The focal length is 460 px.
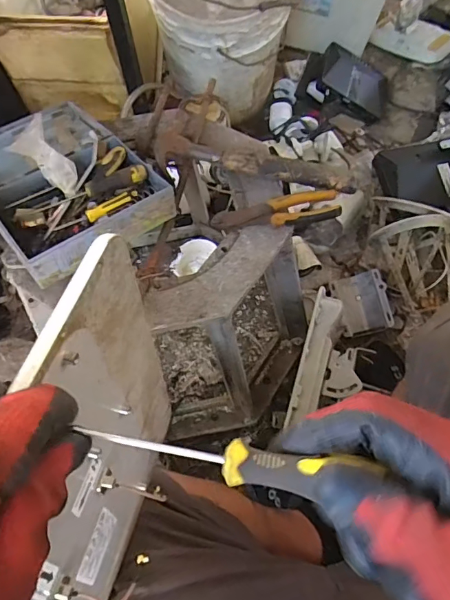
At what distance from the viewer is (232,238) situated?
62.7cm

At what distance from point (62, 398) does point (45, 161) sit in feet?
1.613

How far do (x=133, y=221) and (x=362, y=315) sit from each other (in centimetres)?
50.8

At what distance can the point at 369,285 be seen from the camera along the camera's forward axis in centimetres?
91.0

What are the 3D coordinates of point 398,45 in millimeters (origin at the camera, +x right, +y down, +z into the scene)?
(464, -684, 1233)

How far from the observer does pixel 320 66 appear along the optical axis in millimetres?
1141

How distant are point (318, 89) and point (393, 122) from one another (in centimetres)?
20.6

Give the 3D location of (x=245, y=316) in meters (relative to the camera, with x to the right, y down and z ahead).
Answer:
(0.043, 0.036, 0.973)

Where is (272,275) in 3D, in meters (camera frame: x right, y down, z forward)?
(0.075, -0.039, 0.733)

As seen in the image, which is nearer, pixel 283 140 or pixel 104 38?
pixel 104 38

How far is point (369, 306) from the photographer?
35.33 inches

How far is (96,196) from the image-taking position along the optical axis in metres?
0.649

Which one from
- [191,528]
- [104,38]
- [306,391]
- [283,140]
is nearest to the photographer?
[191,528]

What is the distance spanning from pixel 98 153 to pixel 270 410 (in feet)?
1.820

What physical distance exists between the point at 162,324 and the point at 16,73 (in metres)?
0.832

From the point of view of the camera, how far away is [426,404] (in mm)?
425

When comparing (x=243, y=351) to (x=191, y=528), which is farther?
(x=243, y=351)

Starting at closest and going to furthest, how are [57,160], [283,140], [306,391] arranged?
[57,160] < [306,391] < [283,140]

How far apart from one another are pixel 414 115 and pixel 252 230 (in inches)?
29.94

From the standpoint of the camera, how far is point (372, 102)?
1126 millimetres

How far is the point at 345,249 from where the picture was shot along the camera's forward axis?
3.232 ft

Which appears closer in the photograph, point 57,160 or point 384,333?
point 57,160

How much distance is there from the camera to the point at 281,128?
110.5 cm
